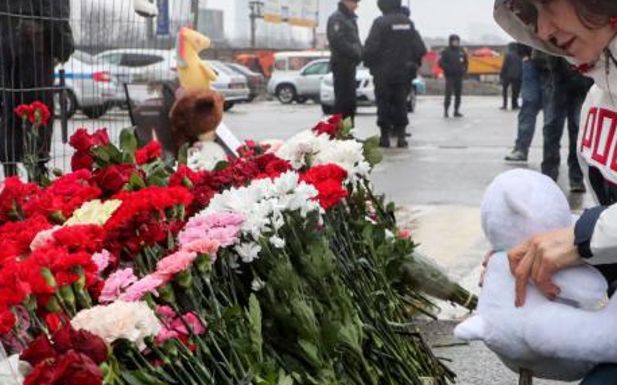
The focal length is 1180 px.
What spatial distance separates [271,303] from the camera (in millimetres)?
2458

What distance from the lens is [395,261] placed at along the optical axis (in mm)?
3213

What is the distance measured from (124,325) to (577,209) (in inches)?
257

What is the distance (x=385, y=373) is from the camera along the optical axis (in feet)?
9.21

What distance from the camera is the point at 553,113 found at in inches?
362

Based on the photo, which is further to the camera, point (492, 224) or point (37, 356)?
point (492, 224)

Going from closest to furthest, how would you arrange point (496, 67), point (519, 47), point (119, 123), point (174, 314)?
point (174, 314) < point (119, 123) < point (519, 47) < point (496, 67)

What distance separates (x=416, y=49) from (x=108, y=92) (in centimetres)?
772

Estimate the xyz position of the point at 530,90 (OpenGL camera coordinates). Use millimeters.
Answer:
(2023, 928, -10932)

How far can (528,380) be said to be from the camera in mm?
2359

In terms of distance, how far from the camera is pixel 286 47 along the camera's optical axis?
62534mm

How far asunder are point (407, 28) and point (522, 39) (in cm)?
1109

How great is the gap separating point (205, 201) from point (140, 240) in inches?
16.0

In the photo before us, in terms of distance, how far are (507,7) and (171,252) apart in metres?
0.89

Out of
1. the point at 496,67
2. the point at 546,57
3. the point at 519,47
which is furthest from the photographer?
the point at 496,67

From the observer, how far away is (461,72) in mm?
25288

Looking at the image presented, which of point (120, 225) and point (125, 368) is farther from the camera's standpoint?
point (120, 225)

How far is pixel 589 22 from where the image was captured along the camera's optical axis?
2.38 metres

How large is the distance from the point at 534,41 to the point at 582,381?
757 mm

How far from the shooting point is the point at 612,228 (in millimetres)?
2178

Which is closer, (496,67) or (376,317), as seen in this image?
(376,317)

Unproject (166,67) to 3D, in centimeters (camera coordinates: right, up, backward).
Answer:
(-80, 70, -661)

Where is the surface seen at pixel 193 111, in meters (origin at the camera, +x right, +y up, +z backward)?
(-0.48, 0.34, -4.89)
